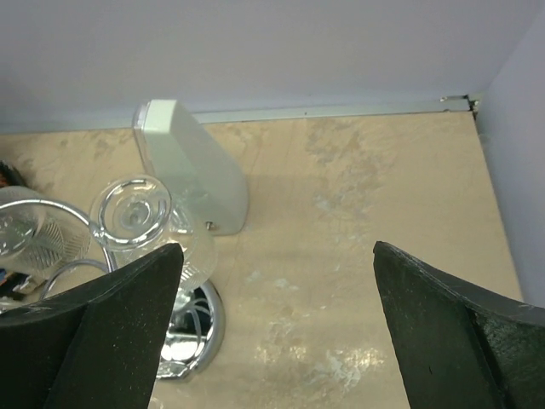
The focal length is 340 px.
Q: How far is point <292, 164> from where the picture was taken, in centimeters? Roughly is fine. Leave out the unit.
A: 50
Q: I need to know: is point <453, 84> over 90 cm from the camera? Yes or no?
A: no
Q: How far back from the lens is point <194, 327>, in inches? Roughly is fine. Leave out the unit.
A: 16
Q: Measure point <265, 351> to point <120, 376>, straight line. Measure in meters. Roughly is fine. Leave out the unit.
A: 0.33
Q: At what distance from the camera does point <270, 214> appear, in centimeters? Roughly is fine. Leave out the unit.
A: 47
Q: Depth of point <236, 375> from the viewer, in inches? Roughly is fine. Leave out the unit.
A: 15
